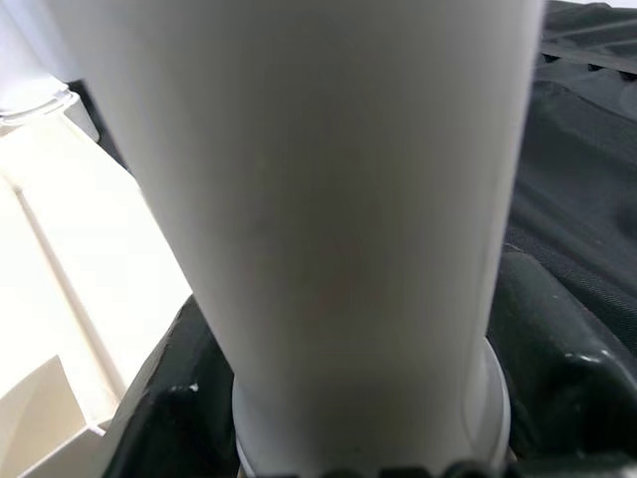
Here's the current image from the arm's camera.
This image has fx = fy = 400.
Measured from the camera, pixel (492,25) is 1.5in away.
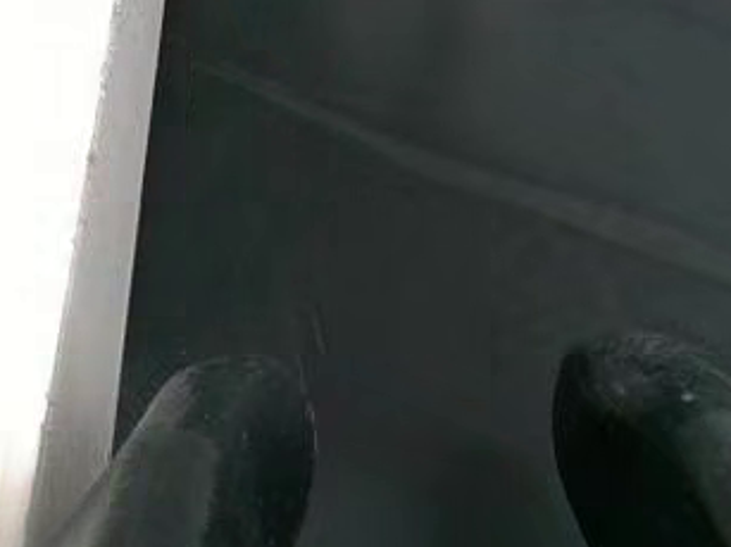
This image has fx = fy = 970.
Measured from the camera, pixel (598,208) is 6.2in away.
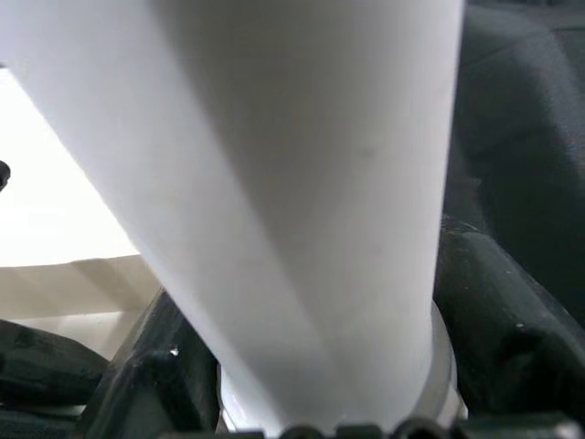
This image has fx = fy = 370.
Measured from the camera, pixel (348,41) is 1.5in away.
